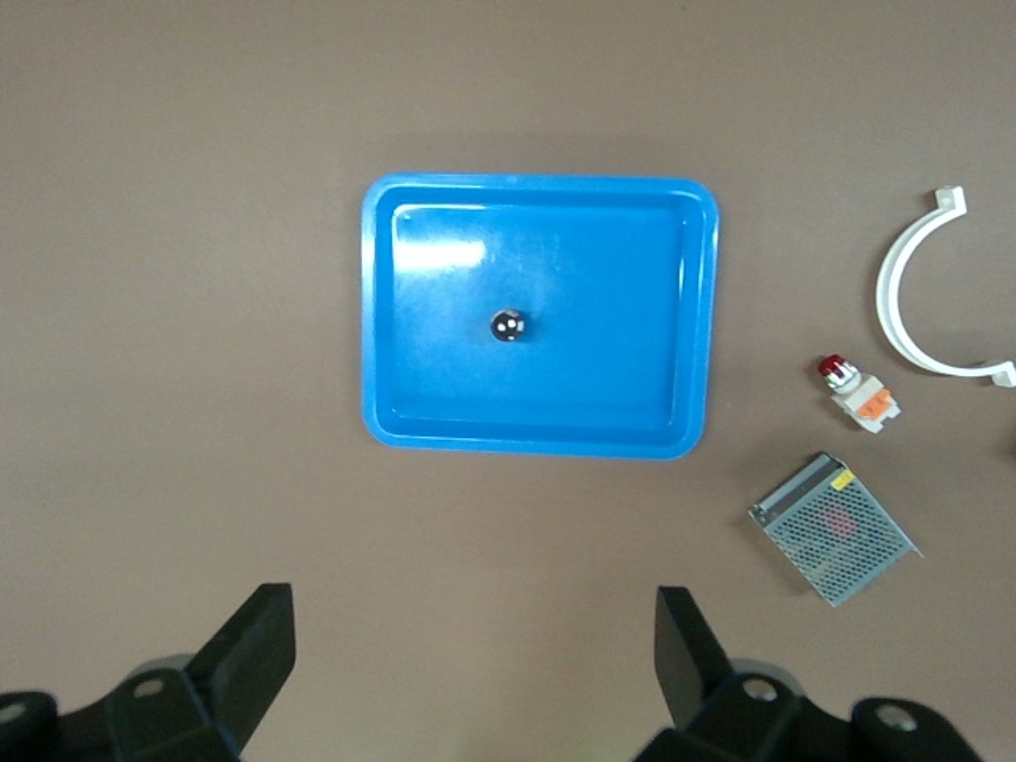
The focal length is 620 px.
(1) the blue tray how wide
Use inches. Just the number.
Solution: 13.1
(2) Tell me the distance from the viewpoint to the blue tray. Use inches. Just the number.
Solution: 23.8
